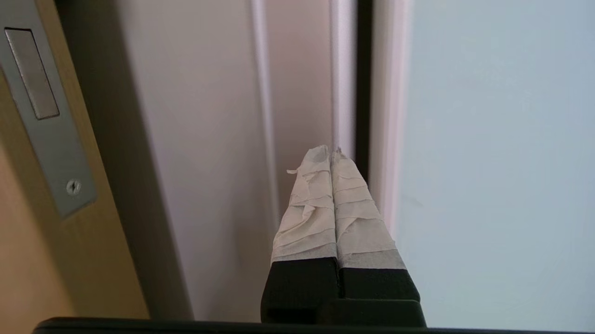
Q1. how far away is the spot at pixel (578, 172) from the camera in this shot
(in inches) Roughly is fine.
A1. 9 inches

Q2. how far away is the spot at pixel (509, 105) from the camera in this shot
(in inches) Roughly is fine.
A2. 9 inches

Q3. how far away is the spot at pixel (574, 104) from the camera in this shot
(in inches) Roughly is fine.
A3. 8 inches

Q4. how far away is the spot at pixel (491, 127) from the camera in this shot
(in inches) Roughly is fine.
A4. 9 inches

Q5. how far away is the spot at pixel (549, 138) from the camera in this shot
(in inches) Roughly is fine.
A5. 9 inches

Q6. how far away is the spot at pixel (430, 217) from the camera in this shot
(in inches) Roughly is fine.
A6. 10 inches

